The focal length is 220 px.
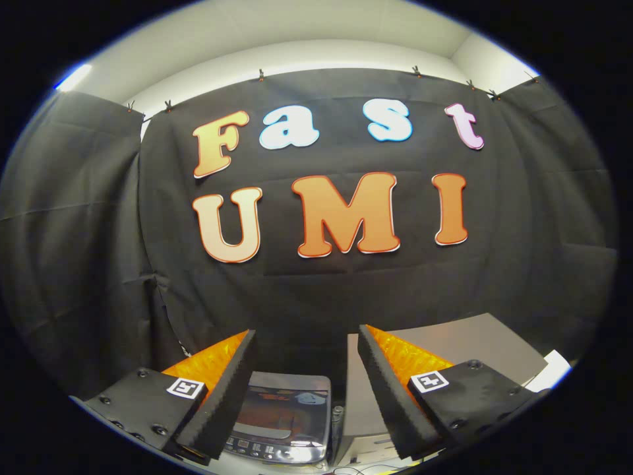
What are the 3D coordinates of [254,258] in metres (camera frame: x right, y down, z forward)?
(-0.240, 0.095, 0.813)

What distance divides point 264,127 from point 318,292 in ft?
2.645

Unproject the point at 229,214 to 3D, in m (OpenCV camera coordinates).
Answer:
(-0.347, -0.107, 0.809)

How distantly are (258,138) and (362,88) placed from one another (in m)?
0.538

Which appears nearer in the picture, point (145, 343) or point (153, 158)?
point (145, 343)

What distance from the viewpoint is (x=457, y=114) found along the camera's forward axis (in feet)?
2.177

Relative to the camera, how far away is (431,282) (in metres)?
0.743

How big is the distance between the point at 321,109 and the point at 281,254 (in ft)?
2.327

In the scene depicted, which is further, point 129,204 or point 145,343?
point 129,204

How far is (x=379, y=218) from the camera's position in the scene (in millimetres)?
736

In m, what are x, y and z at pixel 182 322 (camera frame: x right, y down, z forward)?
(-0.648, 0.470, 0.821)

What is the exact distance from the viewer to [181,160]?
83.7 cm

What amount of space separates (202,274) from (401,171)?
37.55 inches

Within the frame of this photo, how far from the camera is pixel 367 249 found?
0.755m

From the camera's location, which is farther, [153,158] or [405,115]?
[153,158]

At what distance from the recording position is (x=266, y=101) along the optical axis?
2.574 feet

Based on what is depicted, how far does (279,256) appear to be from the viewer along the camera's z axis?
0.796 metres

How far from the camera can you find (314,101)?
29.78 inches

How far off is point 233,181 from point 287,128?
33.3 centimetres

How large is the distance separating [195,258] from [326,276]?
22.93 inches

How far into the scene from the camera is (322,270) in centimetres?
78.5
